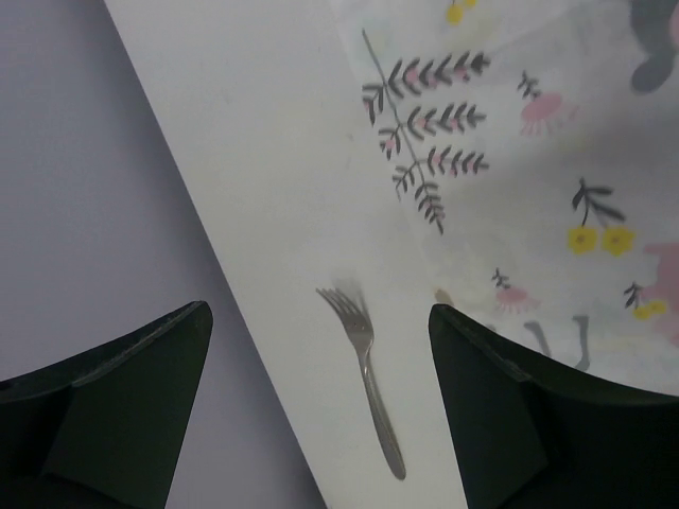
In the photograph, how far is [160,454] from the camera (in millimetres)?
108

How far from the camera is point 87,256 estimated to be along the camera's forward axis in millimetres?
346

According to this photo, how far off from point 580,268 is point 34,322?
37.1 cm

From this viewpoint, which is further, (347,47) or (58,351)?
(58,351)

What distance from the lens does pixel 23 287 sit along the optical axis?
0.311 m

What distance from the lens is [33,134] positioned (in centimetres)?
32.6

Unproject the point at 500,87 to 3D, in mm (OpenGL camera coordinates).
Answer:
(78, 82, -194)

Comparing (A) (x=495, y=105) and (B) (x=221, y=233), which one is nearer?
(A) (x=495, y=105)

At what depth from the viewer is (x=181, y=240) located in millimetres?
408

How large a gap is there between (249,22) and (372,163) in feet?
0.405

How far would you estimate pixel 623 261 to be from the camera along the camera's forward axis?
7.53 inches

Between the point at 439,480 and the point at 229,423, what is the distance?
0.711ft

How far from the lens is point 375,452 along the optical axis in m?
0.369

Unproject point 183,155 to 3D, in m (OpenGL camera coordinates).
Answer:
(-0.134, 0.094, -0.364)

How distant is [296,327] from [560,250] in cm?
22.5

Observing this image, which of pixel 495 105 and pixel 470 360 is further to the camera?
pixel 495 105

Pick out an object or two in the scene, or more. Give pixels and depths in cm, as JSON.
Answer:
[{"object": "fork", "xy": [367, 376], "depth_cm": 33.3}, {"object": "mat", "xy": [530, 159], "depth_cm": 19.8}]

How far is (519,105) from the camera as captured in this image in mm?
192
